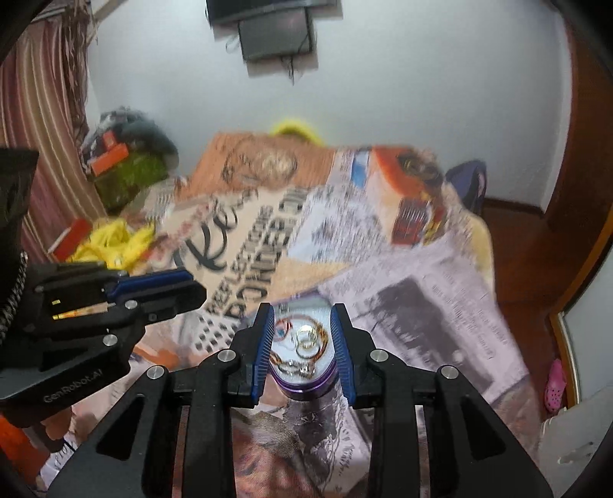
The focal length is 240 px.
Taking the point at column 355, row 389 as the reference, the point at column 161, row 167 is farther away by 145.3 cm.
The estimated depth of the small round purple box near column 304, row 381 from the camera is 16.6 cm.
Comparing the point at column 413, row 309 with the point at column 388, row 360, the object at greater depth is the point at column 413, row 309.
The range from the camera to the point at column 451, row 112 is 99.3 cm.
Judging by eye, the point at column 352, row 280 is 28.4 cm from the camera.
